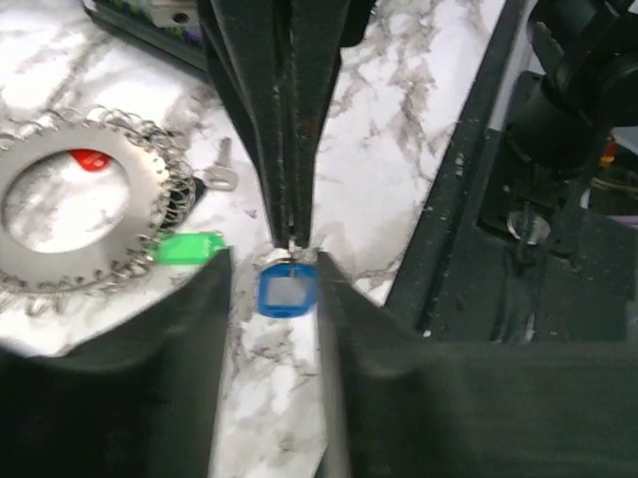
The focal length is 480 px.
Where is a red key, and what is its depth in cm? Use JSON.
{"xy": [92, 161], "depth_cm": 35.3}
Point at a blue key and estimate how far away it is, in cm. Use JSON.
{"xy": [286, 283], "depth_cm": 15.5}
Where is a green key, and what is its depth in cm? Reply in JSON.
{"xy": [187, 247], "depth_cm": 31.3}
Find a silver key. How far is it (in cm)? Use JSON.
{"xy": [219, 177], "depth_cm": 35.5}
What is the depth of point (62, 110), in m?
0.383
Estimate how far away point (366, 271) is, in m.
0.319
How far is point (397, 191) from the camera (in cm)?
36.1
